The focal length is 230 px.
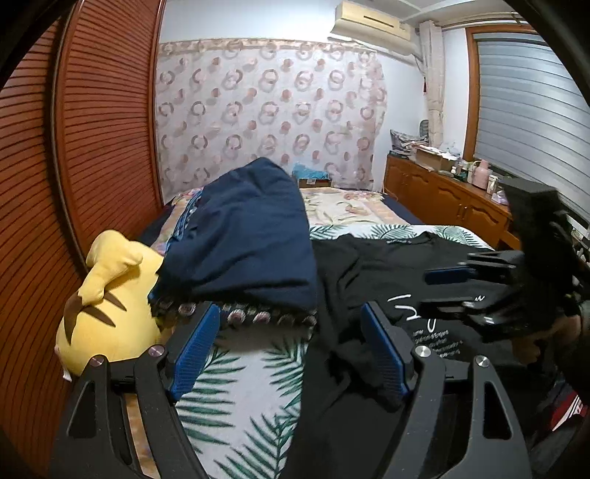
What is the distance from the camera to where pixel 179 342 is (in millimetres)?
77

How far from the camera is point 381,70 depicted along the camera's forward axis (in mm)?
1533

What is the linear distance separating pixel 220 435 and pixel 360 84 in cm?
231.9

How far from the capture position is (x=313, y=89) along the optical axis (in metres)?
1.61

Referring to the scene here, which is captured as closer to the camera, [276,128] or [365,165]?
[276,128]

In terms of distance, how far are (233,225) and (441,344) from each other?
261 mm

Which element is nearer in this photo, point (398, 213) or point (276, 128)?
point (398, 213)

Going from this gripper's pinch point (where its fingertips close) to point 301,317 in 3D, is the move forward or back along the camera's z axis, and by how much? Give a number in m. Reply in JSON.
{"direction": "forward", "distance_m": 0.067}

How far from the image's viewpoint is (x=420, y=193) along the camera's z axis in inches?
65.83

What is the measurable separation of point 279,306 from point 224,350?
6.9cm

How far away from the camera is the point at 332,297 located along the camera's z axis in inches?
9.36

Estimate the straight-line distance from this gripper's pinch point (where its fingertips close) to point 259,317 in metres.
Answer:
0.07

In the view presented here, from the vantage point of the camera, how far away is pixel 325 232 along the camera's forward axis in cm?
40.1

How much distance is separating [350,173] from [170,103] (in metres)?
1.77

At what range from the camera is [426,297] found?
25.4 cm

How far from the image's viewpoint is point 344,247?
0.33m

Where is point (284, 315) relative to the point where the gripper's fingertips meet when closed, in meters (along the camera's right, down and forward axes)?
(-0.004, 0.023, 0.064)

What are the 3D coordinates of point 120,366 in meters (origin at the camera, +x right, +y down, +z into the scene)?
(-0.064, 0.044, 0.060)

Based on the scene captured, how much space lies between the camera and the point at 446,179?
1.35m

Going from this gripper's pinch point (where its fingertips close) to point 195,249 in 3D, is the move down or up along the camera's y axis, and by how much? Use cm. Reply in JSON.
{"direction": "up", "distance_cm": 3.5}

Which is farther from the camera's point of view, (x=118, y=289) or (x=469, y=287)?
(x=118, y=289)

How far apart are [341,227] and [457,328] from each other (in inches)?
10.74

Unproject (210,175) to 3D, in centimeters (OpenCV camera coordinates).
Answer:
(-70.4, -65.1, 186.1)

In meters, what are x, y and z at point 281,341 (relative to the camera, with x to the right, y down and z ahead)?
(-0.008, 0.087, 0.204)

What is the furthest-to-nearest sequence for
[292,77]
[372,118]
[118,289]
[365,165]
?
[365,165] → [372,118] → [292,77] → [118,289]

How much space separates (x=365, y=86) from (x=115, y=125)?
2.00 m

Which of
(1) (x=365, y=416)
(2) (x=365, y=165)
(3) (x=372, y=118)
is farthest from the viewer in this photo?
(2) (x=365, y=165)
